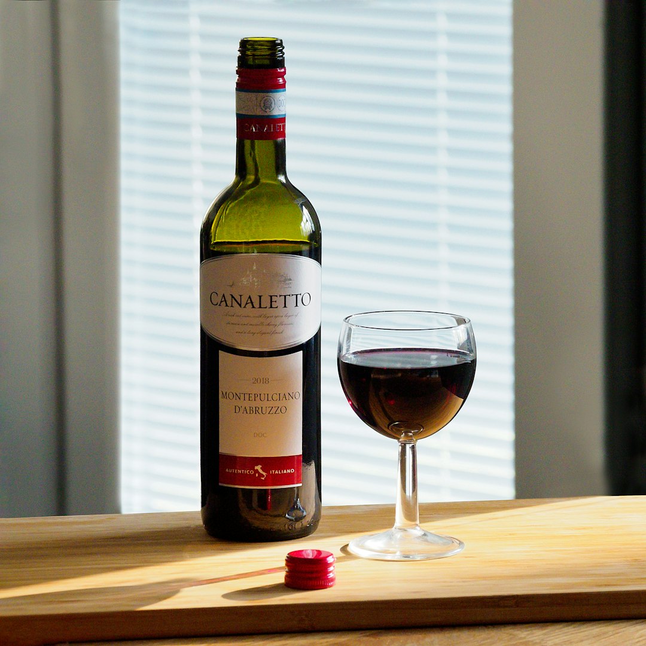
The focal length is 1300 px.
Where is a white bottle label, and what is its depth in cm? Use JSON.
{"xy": [261, 420], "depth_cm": 79.6}
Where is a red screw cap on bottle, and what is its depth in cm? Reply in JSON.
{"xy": [309, 570], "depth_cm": 72.9}
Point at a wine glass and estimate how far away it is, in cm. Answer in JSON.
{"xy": [407, 405], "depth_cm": 76.4}
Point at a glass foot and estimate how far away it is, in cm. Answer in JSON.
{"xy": [404, 545], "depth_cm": 79.1}
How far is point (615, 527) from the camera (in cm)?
83.6
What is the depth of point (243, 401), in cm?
79.5
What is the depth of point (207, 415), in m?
0.809
